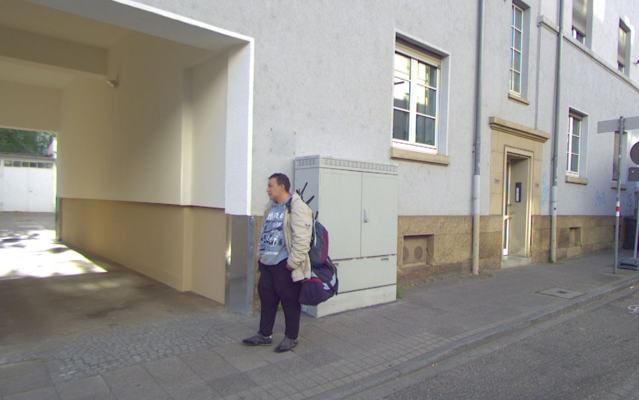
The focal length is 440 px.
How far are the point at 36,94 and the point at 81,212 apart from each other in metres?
3.80

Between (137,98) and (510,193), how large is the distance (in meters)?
8.03

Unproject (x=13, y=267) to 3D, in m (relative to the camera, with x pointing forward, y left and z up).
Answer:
(8.04, 5.25, -1.13)

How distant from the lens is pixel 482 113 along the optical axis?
8.11m

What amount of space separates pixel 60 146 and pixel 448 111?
36.1 ft

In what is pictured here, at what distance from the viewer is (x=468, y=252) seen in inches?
316

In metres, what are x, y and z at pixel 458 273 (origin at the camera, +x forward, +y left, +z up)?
(7.80, -2.55, -1.29)

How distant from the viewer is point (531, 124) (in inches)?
382

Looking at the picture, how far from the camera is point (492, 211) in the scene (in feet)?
28.1

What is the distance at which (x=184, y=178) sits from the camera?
6393 mm

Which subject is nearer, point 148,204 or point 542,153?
point 148,204

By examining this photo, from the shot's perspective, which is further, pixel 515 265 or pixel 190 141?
pixel 515 265

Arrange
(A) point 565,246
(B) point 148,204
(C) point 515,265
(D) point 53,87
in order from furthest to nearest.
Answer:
1. (D) point 53,87
2. (A) point 565,246
3. (C) point 515,265
4. (B) point 148,204

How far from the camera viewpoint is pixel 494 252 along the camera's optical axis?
8.61 metres

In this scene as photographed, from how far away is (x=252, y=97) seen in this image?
518cm

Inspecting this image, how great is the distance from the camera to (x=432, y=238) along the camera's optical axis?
7437 millimetres

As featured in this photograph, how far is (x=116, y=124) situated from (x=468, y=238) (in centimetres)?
704

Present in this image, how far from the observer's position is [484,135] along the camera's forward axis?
27.4ft

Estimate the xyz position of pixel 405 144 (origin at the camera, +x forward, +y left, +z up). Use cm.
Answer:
(715, -142, 89)

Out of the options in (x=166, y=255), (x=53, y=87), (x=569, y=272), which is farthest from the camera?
(x=53, y=87)

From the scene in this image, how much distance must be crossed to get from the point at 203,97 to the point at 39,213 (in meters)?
21.5

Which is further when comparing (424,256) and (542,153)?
(542,153)

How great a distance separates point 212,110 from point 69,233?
8784 mm
